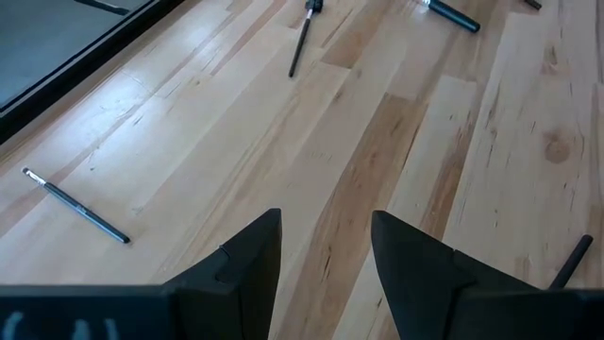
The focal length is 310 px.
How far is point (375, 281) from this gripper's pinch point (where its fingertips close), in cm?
11.9

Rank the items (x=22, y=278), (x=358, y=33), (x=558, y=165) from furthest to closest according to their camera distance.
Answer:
1. (x=358, y=33)
2. (x=558, y=165)
3. (x=22, y=278)

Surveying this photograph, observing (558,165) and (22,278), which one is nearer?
(22,278)

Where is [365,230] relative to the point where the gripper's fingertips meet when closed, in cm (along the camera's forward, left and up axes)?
(11.9, -3.6, -2.4)

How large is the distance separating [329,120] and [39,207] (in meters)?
0.264

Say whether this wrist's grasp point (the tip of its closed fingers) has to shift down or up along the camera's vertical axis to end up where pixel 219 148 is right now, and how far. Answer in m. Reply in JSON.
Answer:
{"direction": "up", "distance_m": 0.041}

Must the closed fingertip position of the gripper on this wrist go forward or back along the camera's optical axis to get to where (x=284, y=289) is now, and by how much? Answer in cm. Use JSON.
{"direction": "forward", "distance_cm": 9.9}

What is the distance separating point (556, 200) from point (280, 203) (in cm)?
21.2

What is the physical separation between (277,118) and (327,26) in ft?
0.518

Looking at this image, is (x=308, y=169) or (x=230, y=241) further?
(x=308, y=169)

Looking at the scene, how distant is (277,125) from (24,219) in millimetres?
228

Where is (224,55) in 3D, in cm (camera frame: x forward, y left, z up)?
(35.5, 9.3, 13.7)

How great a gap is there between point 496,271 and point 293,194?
7.50 inches

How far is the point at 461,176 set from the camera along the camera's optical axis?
0.248 meters

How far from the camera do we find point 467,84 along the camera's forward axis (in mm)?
305

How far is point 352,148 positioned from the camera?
0.888ft

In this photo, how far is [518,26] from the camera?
35.0 centimetres

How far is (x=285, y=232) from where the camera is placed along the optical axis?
0.232 m

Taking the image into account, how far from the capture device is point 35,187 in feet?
0.881

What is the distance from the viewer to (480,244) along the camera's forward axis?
217 millimetres

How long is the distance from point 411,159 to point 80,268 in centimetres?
27.4

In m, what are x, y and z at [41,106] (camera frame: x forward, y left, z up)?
(0.320, 0.278, 0.071)

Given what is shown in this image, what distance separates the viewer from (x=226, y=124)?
11.65 inches

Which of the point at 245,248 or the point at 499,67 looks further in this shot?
the point at 499,67

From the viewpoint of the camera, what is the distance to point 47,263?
0.755 feet

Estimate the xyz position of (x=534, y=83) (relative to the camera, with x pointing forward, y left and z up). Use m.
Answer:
(0.299, -0.228, 0.089)

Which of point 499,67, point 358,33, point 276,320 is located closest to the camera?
point 276,320
